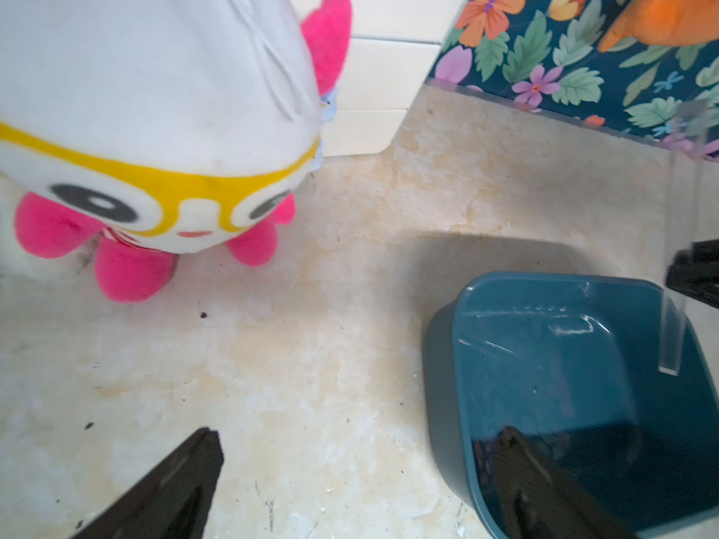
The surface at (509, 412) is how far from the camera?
25.8 centimetres
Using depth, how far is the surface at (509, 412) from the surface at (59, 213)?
32.5 centimetres
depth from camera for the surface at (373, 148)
29.1 centimetres
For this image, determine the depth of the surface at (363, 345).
24.4 centimetres
